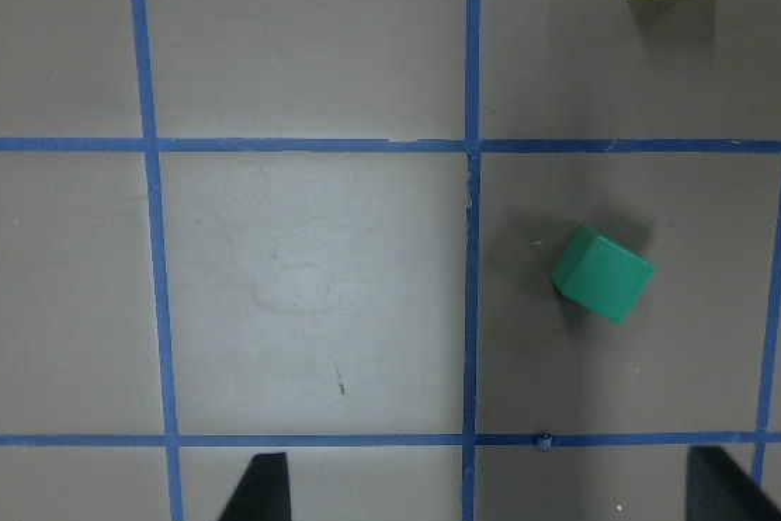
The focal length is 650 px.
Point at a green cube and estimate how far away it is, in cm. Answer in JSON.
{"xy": [599, 273], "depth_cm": 45.1}
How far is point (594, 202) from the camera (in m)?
0.496
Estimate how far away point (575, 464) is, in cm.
53.7
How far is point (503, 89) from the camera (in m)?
0.479
